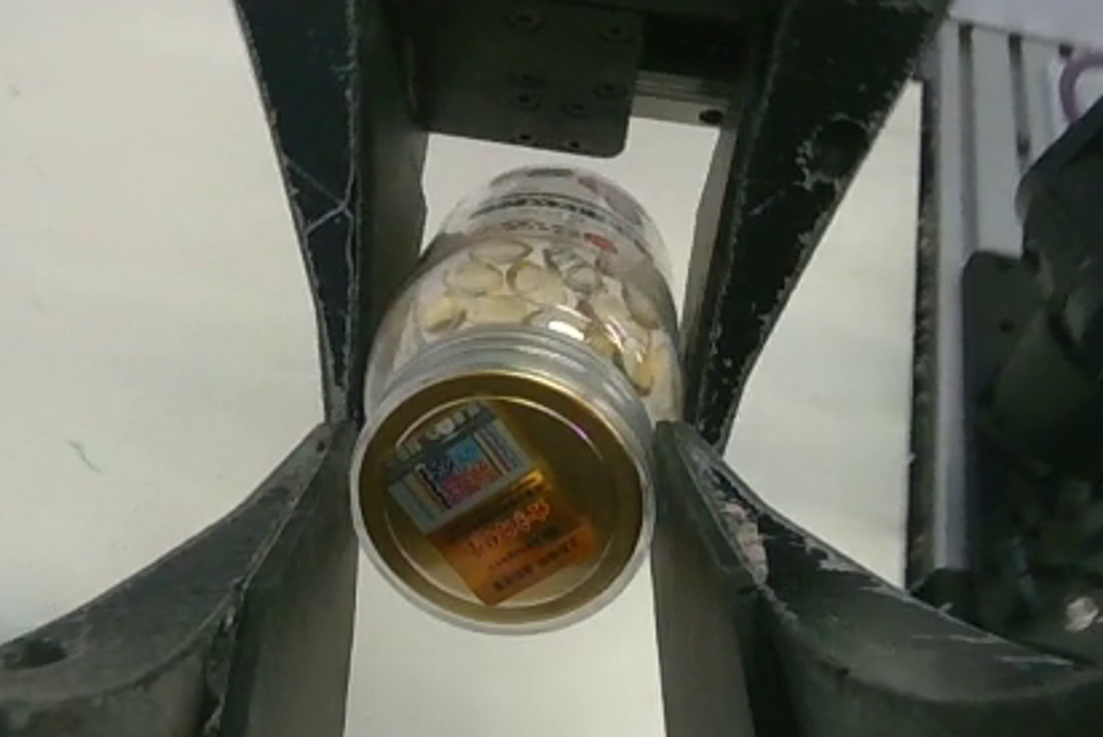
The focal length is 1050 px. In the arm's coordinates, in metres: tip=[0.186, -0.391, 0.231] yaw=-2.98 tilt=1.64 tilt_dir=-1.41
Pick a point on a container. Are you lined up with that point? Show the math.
Container: at (520, 384)
Going straight down, the gripper lands at: (505, 444)
Gap right in the image: about 0.001 m
Gap up in the image: about -0.005 m (measured parallel to the ground, though from here the point appears above the landing spot)
Image right, in the arm's axes = (cos(yaw), sin(yaw)) = (cos(-2.98), sin(-2.98)) = (-0.987, -0.161)
Image up, in the arm's axes = (-sin(yaw), cos(yaw)) = (0.161, -0.987)
Move = gap right * image right + gap up * image up = 0.001 * (-0.987, -0.161) + (-0.005) * (0.161, -0.987) = (-0.002, 0.005) m
Target = tip + move = (0.186, -0.391) + (-0.002, 0.005) = (0.184, -0.386) m
Distance to move = sqrt((-0.002)^2 + 0.005^2) = 0.005 m
Lined up (within 0.02 m)? 0.005 < 0.02, so yes
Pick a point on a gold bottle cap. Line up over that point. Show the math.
Gold bottle cap: at (496, 491)
Going straight down, the gripper lands at: (505, 444)
Gap right in the image: about -0.001 m
Gap up in the image: about -0.012 m
Image right, in the arm's axes = (cos(yaw), sin(yaw)) = (cos(-2.98), sin(-2.98)) = (-0.987, -0.161)
Image up, in the arm's axes = (-sin(yaw), cos(yaw)) = (0.161, -0.987)
Move = gap right * image right + gap up * image up = -0.001 * (-0.987, -0.161) + (-0.012) * (0.161, -0.987) = (-0.001, 0.012) m
Target = tip + move = (0.186, -0.391) + (-0.001, 0.012) = (0.185, -0.379) m
Distance to move = sqrt((-0.001)^2 + 0.012^2) = 0.012 m
Lined up before moving (within 0.02 m)? 0.012 < 0.02, so yes
